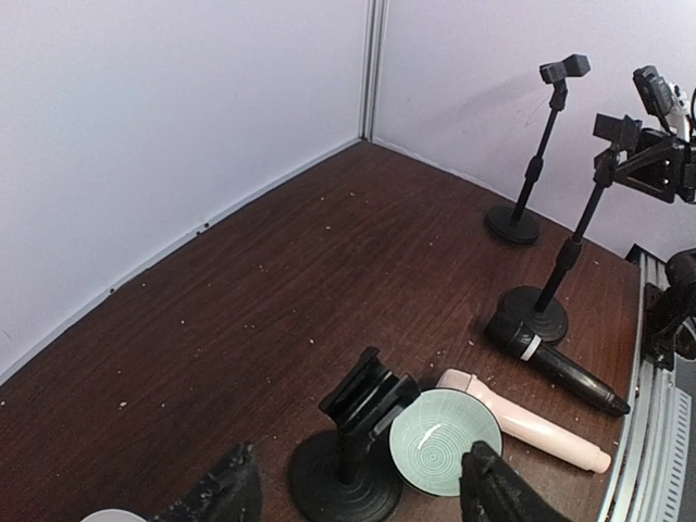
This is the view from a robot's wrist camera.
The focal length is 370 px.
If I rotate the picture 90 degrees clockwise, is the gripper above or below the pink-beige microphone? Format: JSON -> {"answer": "above"}
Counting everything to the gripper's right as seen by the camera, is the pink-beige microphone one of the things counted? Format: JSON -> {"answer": "yes"}
